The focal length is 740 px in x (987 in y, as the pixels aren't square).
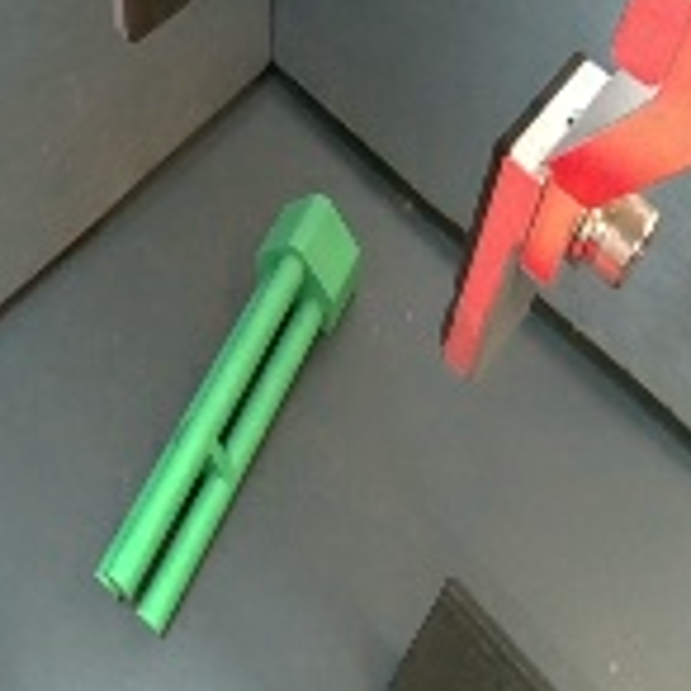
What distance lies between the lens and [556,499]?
31.8cm

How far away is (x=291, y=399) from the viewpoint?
0.33 m

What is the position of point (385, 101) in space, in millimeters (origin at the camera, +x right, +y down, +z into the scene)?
(20, -92, 373)

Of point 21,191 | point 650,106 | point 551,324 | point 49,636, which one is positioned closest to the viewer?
point 650,106

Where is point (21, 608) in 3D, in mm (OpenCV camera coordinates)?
(-124, 76, 274)

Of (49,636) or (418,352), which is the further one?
(418,352)

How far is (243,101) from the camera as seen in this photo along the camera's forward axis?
15.62 inches

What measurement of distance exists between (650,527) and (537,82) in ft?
0.49

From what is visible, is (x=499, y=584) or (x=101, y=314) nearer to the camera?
(x=499, y=584)

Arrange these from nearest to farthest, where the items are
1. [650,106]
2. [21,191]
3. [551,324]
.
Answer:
1. [650,106]
2. [21,191]
3. [551,324]

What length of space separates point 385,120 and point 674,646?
0.21 metres

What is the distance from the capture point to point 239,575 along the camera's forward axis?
290 millimetres

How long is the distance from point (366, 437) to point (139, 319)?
11.1 cm

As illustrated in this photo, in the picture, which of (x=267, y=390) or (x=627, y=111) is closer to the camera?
(x=627, y=111)

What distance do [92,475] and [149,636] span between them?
0.187 feet

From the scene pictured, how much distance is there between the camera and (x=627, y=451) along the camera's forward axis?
331 mm

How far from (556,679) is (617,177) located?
0.22 metres

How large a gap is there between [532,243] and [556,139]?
0.01m

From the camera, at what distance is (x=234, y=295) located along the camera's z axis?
0.34 meters

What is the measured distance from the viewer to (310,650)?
0.923 feet

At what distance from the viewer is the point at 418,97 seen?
1.201 ft

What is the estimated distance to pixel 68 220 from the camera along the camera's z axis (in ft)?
1.10

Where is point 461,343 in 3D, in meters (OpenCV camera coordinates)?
(0.020, 0.000, 0.137)
